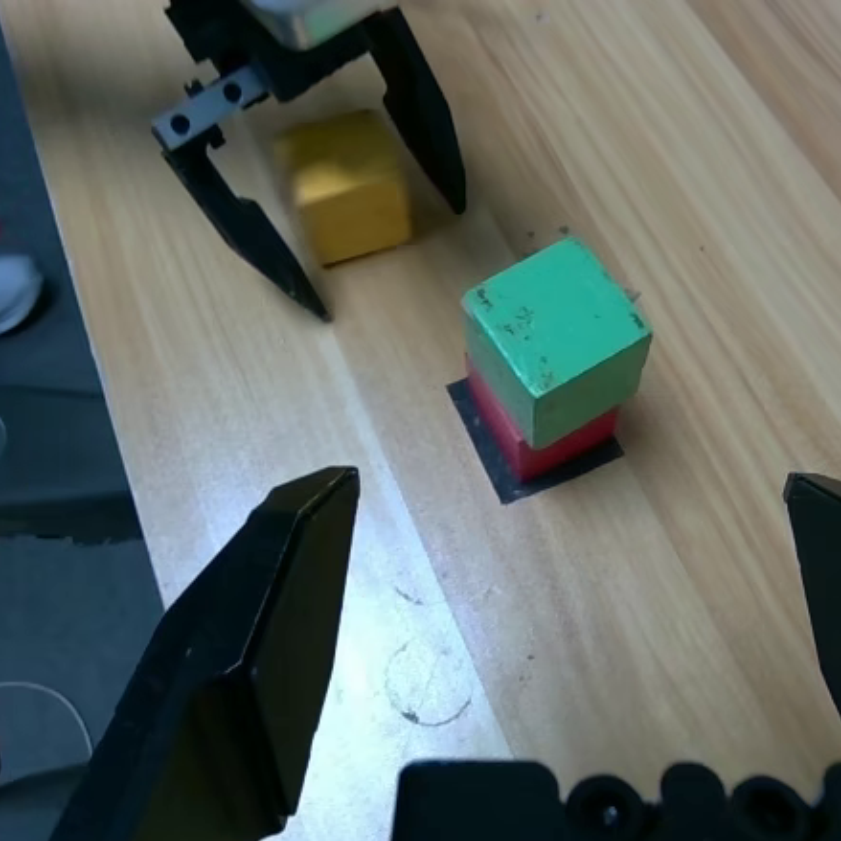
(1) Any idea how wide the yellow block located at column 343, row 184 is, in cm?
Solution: About 4 centimeters
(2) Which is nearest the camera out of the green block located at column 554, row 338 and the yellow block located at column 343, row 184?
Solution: The green block
